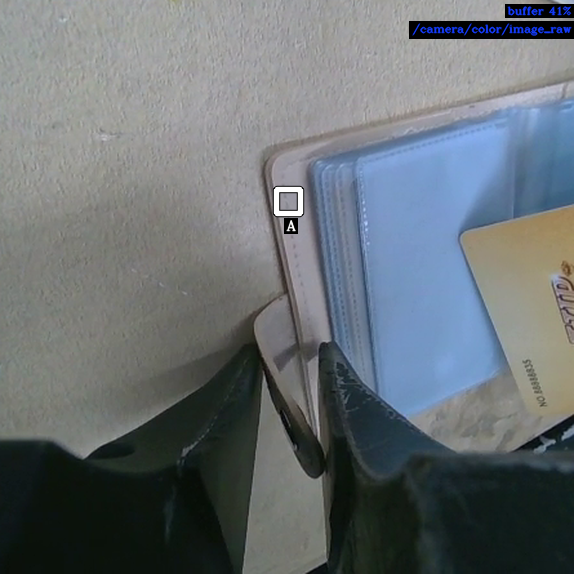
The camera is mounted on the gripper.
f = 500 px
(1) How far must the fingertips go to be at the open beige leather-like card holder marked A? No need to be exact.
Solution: 4 cm
